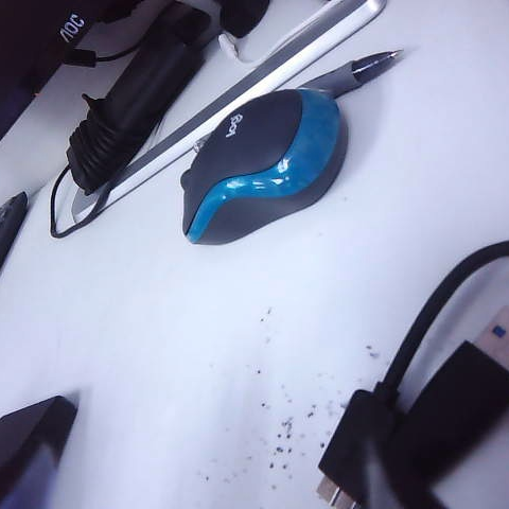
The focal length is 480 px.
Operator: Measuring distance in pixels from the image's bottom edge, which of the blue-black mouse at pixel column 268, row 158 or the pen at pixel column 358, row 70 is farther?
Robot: the pen
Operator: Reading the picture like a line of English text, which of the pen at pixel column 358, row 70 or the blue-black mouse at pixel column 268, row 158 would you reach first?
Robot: the blue-black mouse
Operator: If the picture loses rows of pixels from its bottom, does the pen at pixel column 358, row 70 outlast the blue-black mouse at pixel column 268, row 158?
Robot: yes
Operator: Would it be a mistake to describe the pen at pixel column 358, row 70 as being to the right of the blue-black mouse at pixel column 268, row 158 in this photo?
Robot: no
